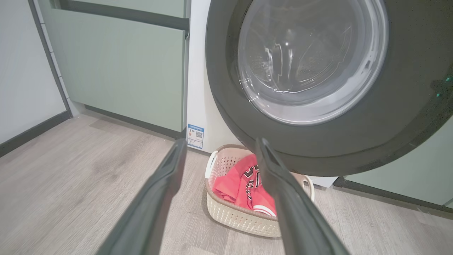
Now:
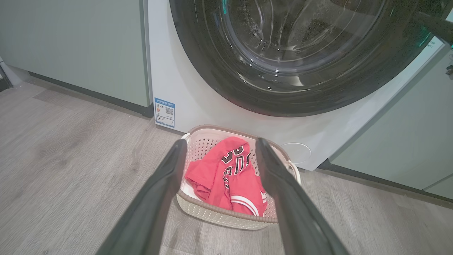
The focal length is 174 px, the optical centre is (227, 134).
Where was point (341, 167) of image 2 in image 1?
[358, 183]
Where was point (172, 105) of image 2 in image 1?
[202, 130]
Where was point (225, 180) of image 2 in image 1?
[247, 192]
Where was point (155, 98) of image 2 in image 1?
[188, 124]
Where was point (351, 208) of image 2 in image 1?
[370, 223]
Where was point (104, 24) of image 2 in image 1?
[155, 71]
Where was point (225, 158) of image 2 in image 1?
[247, 173]
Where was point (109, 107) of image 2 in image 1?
[148, 133]
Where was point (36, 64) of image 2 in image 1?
[96, 99]
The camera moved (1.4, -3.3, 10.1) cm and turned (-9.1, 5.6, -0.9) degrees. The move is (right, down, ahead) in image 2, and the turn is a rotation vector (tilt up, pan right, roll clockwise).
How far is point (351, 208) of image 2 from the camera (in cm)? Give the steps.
Same point in image 1: (370, 223)
Lens distortion: too large to triangulate
Depth by eye ≈ 61.4 cm
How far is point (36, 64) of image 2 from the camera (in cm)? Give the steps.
Same point in image 1: (96, 99)
Lens distortion: too large to triangulate
Depth by eye ≈ 55.7 cm
